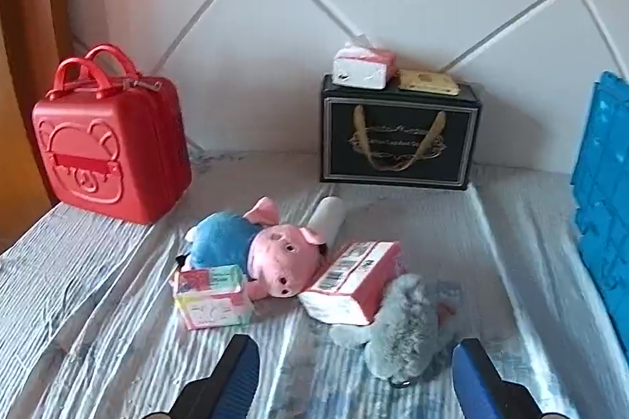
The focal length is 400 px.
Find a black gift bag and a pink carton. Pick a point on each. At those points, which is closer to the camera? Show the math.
Black gift bag: pixel (400, 137), depth ≈ 70.4 cm
Pink carton: pixel (350, 282), depth ≈ 47.0 cm
Depths: 47.0 < 70.4
Closer to the camera: pink carton
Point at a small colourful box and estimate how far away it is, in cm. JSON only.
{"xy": [211, 297], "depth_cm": 45.4}
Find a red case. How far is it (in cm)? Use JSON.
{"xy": [112, 143], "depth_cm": 52.8}
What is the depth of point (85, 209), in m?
0.64
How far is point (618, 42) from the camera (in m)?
0.65
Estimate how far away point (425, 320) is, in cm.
42.9
